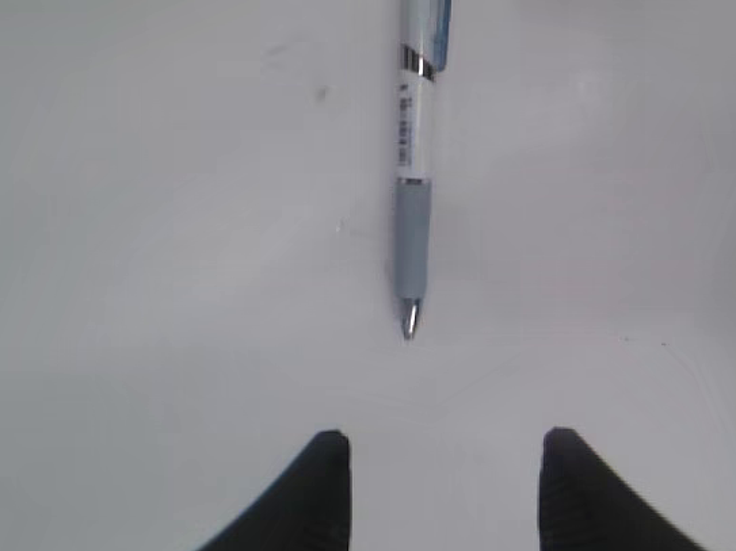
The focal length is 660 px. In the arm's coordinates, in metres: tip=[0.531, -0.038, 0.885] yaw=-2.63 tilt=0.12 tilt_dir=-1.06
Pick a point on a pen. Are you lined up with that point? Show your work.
Pen: pixel (431, 50)
Going straight down, the gripper lands at: (442, 309)
Error right in the image ≈ -0.005 m
Error up in the image ≈ 0.087 m
Image right, in the arm's axes = (cos(yaw), sin(yaw)) = (cos(-2.63), sin(-2.63)) = (-0.872, -0.490)
Image up, in the arm's axes = (-sin(yaw), cos(yaw)) = (0.490, -0.872)
Move = error right * image right + error up * image up = -0.005 * (-0.872, -0.490) + 0.087 * (0.490, -0.872) = (0.047, -0.073) m
New position = tip + move = (0.531, -0.038) + (0.047, -0.073) = (0.578, -0.111) m
Distance to move = sqrt(0.047^2 + (-0.073)^2) = 0.087 m
Lined up (within 0.02 m)? 0.087 >= 0.02, so no
